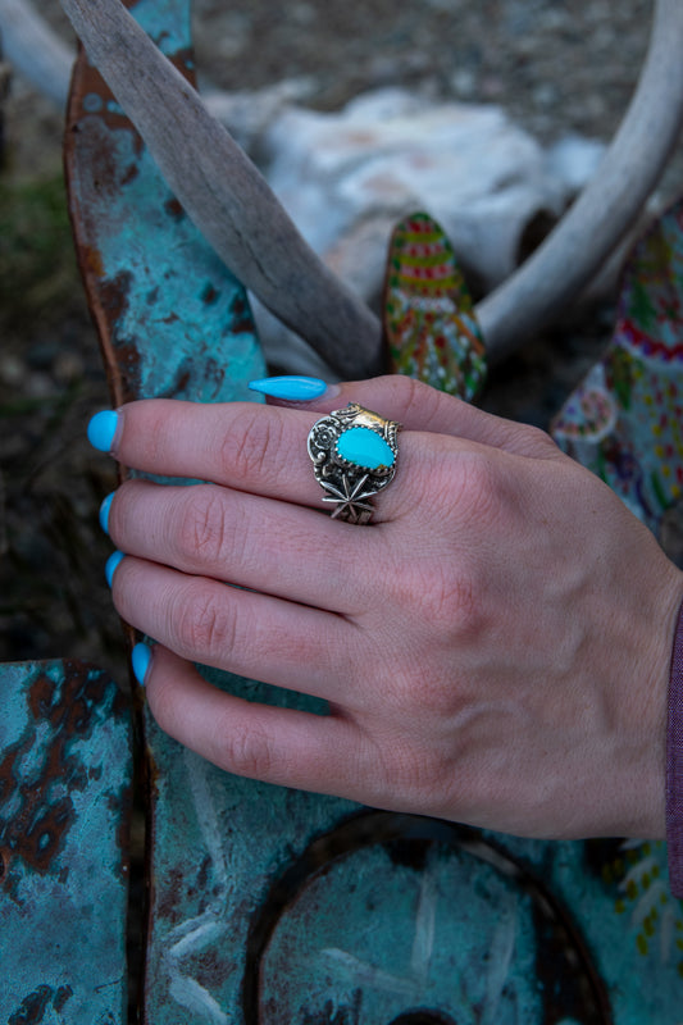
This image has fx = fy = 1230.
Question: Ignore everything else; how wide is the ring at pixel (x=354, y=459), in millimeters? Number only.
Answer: 22

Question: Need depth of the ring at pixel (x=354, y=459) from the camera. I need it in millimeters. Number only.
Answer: 306

